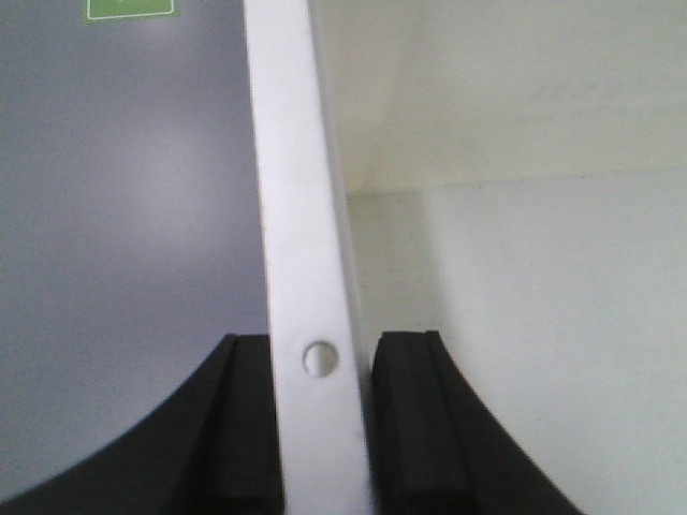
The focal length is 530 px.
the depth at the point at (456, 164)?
roughly 0.312 metres
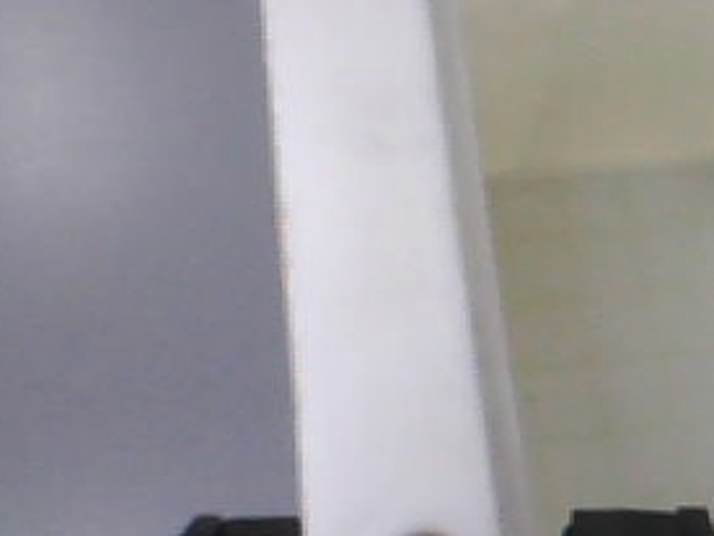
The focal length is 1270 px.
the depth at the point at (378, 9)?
roughly 0.108 metres
